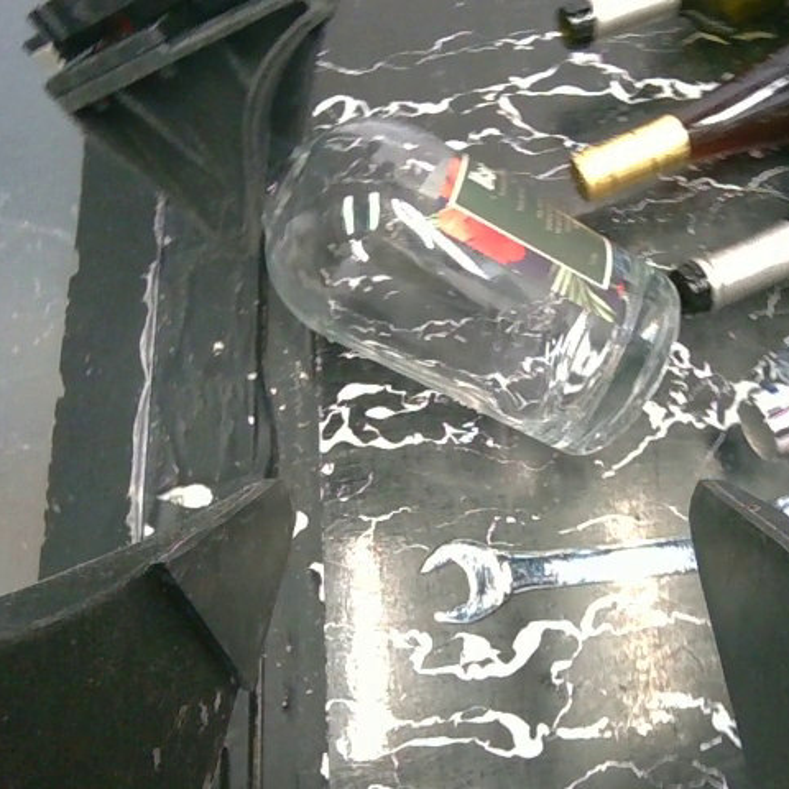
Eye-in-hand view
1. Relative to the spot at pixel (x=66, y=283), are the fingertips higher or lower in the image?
The fingertips are lower in the image.
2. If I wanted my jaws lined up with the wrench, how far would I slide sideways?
Probably 0.6 cm to the right.
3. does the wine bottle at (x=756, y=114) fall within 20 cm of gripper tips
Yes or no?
No
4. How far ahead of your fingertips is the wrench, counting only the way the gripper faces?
9.2 cm from the fingertips.
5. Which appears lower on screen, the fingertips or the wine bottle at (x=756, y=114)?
In the photo, the fingertips appear lower than the wine bottle at (x=756, y=114).
